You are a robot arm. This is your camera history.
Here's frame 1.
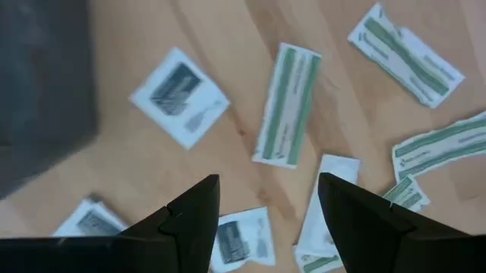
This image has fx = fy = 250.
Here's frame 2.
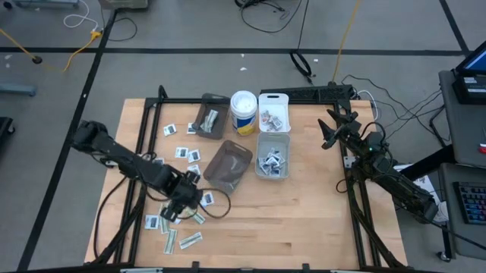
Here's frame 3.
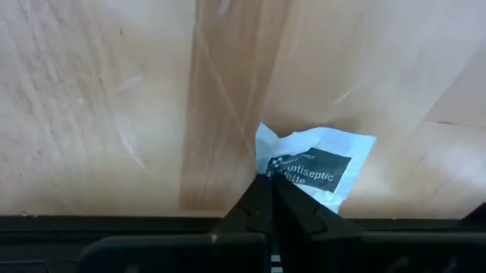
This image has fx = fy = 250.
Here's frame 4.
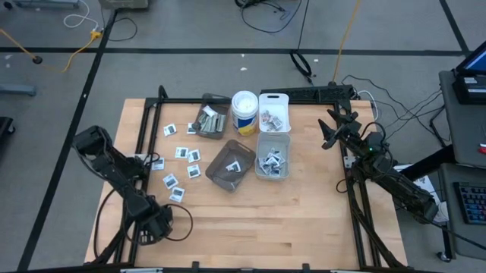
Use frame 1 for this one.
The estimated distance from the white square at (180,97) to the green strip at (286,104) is 8.0 centimetres.
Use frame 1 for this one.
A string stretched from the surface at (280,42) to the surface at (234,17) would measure 3.7 centimetres.
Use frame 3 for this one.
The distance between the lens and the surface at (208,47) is 8.1 centimetres.
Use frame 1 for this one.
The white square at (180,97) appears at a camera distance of 18.1 centimetres.
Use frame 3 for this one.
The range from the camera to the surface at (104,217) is 12.7 centimetres.
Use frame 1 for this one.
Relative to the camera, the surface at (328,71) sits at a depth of 18.3 centimetres.
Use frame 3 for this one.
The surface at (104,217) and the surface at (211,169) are 6.4 centimetres apart.
